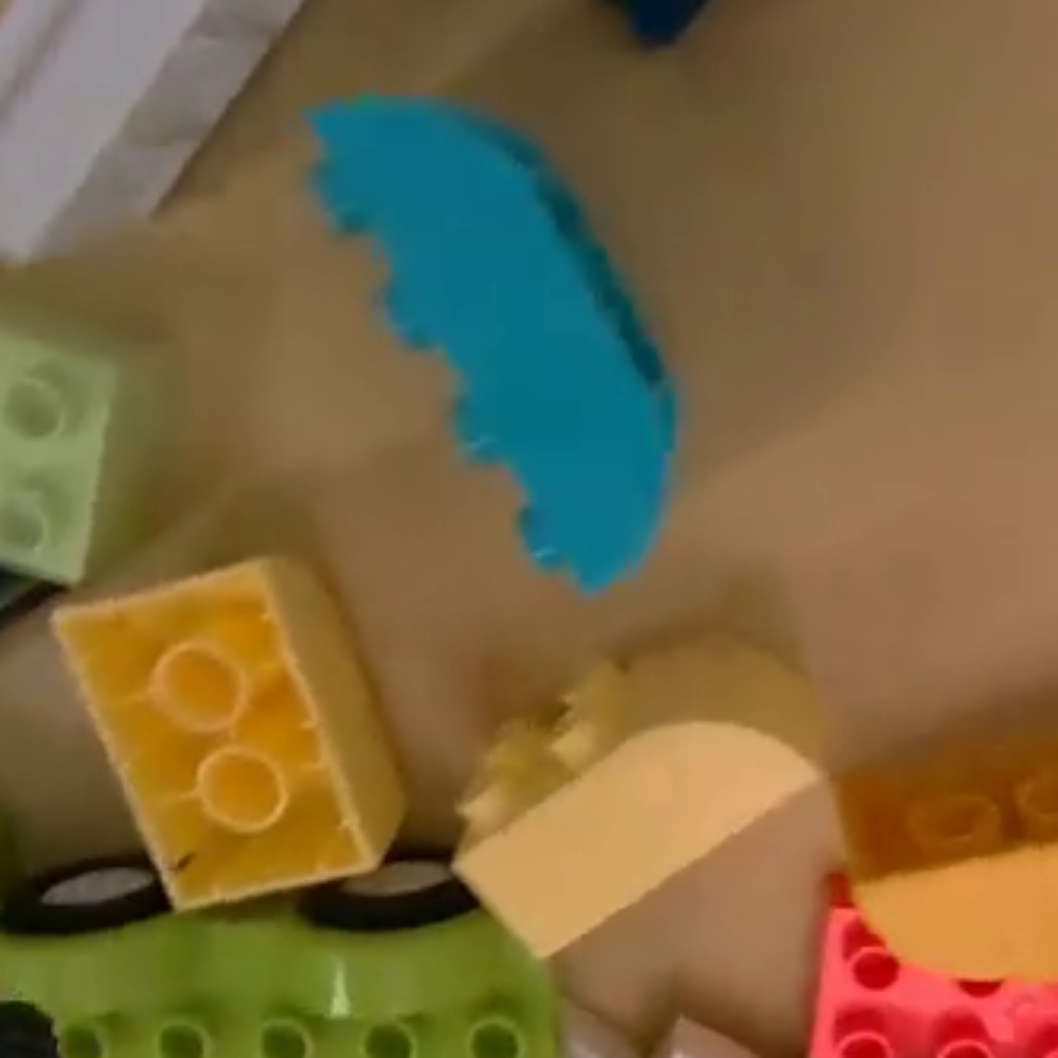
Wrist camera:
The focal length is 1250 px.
Input: After rotating the image 180 degrees, is the curved pale-yellow block at x=640, y=786 on the left or right of the yellow block at x=236, y=732?
Output: left
Input: Which side of the curved pale-yellow block at x=640, y=786 needs a block so the yellow block at x=236, y=732 can't slide sideways into it, left or right, from the camera's view?
Output: left
